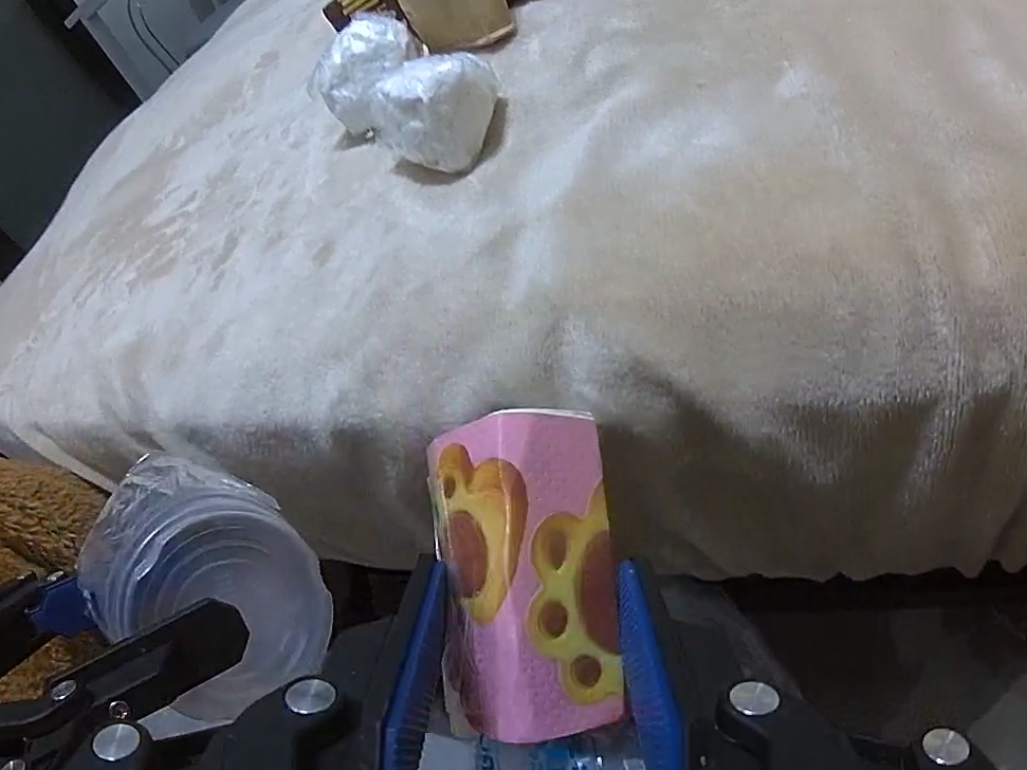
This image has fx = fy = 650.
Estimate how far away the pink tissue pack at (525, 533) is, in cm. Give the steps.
Physical size ≈ 6.1 cm
Endpoints: (513, 409), (546, 741)
Size in the image = √((546 - 513)² + (741 - 409)²) = 334 px
Distance from the camera = focal length × physical size / size in the image = 650 × 6.1 / 334 = 11.9 cm
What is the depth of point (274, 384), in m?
0.254
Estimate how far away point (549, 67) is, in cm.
25.5
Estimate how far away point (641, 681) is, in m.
0.091
